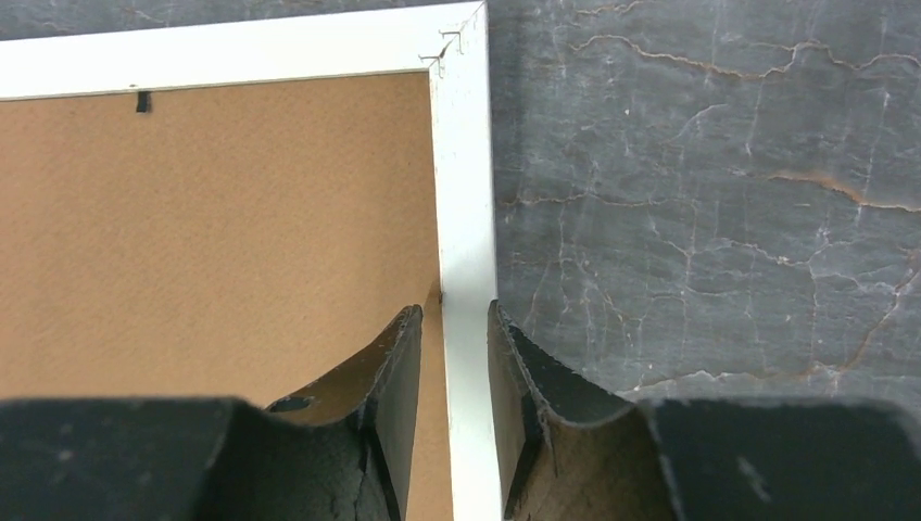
To be in line with the thin brown backing board at pixel (218,244), the fingertips should slide 82 millimetres left.
Projected onto the approach axis, the distance from the fingertips to the thin brown backing board at pixel (218,244) comes to 27 millimetres.
